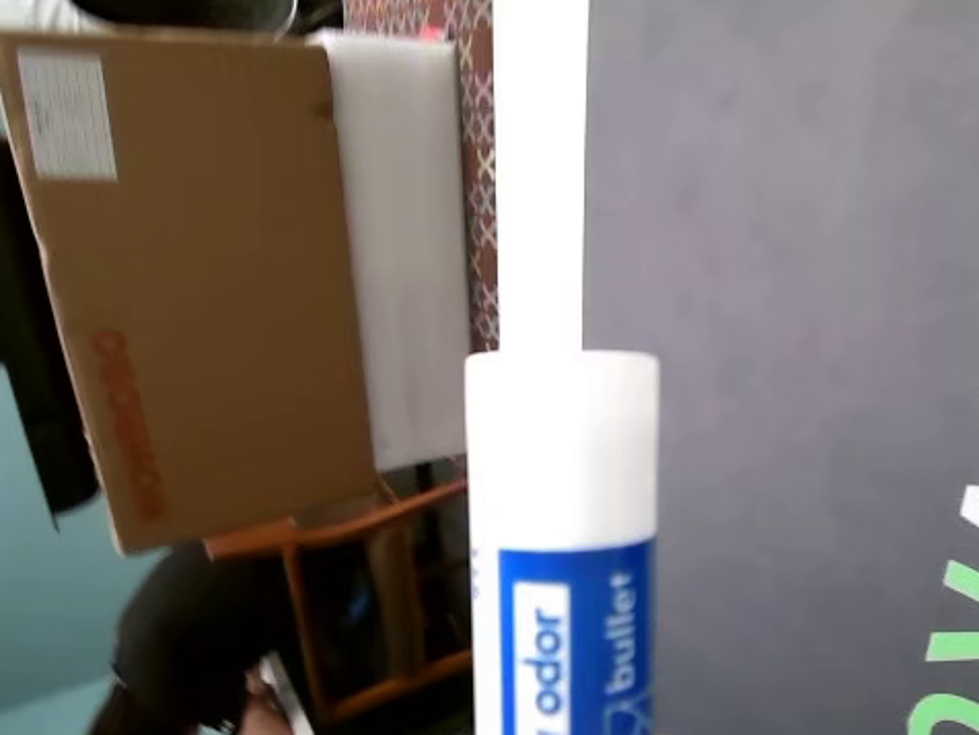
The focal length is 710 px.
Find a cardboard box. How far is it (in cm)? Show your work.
Position in the image: (190, 248)
Opposite edges: (154, 34), (255, 522)
Size in the image = sqrt((255 - 154)**2 + (522 - 34)**2) = 498 px
Physical size ~ 37.7 cm
Depth = focal length * physical size / size in the image = 710 * 37.7 / 498 = 53.7 cm
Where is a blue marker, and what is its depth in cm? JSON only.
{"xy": [560, 618], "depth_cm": 8.1}
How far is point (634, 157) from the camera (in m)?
0.259
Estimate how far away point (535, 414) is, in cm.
8.1
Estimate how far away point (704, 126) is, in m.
0.229
